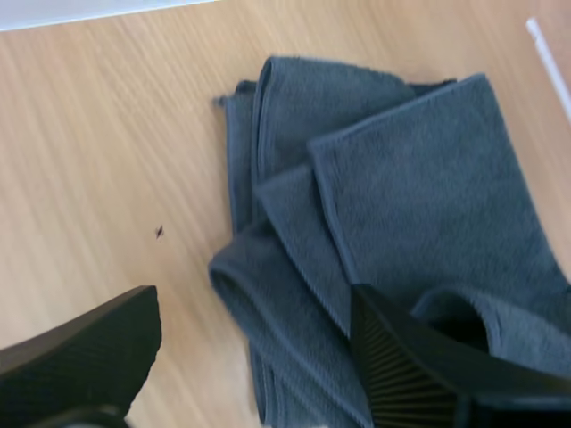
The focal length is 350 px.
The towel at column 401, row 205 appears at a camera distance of 7.9 in.
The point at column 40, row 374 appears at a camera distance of 2.6 in.
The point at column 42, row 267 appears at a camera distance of 6.3 in.
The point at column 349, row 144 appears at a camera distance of 7.4 in.
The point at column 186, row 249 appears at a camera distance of 7.1 in.
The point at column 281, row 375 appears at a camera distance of 6.7 in.
